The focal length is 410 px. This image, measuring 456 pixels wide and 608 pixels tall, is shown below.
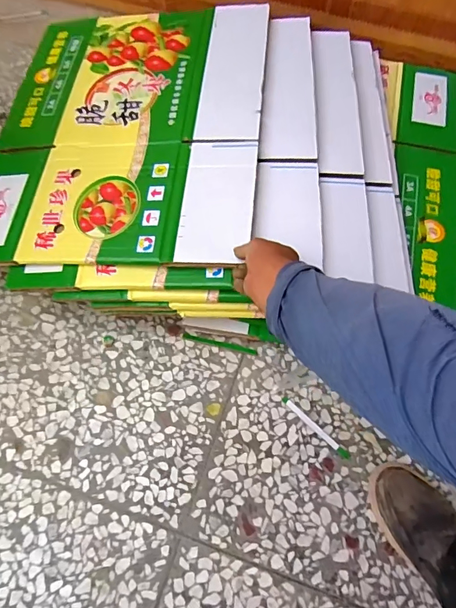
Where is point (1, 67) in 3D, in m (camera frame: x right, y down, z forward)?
(-0.540, -0.563, 0.978)

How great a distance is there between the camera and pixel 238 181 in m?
0.665

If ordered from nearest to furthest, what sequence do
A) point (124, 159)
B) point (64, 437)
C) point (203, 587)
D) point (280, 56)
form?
1. point (203, 587)
2. point (64, 437)
3. point (124, 159)
4. point (280, 56)

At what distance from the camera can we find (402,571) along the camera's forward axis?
1.895 feet

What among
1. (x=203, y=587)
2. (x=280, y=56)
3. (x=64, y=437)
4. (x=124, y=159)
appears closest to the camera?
(x=203, y=587)

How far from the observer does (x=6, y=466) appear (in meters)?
0.631

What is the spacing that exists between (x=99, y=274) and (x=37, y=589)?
451 mm

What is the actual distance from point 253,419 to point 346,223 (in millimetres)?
354

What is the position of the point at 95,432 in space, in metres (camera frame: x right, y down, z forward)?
(-0.211, 0.204, 0.651)

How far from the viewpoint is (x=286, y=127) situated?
71.8 centimetres

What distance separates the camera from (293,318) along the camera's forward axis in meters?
0.417

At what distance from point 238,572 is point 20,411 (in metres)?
0.414

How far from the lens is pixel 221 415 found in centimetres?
66.6

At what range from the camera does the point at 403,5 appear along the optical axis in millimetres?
859

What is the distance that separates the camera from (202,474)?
0.632 meters

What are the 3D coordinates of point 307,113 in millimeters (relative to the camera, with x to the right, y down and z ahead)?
(143, -341, 736)

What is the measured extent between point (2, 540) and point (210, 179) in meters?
0.625

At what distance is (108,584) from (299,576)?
0.268m

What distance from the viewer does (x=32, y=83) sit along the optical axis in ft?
2.745

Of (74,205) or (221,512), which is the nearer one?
(221,512)

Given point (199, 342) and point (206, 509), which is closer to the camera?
point (206, 509)

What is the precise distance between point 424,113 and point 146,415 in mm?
816

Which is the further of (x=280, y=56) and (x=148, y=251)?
(x=280, y=56)
